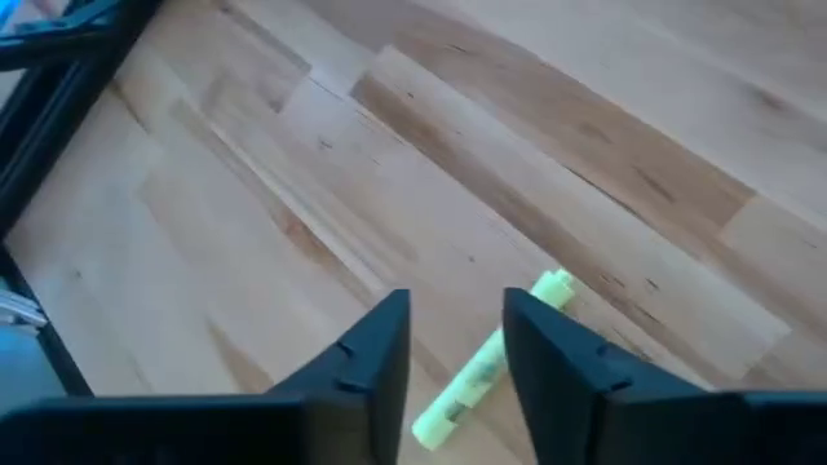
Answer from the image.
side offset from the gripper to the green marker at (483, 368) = right: 2.5cm
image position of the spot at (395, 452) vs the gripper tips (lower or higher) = lower
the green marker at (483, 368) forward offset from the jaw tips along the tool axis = 10.1cm
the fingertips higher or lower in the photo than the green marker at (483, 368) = higher
